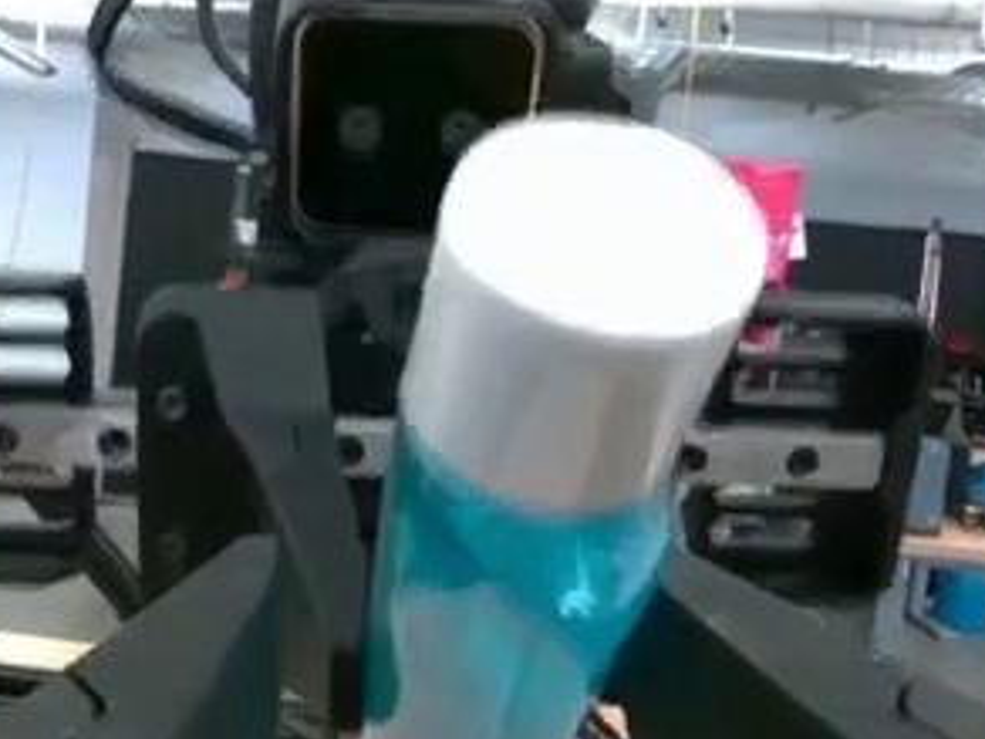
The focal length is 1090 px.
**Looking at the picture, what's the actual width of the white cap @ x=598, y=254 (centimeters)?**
Around 2.1 cm

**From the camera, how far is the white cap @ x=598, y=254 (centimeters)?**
Around 7.4 cm

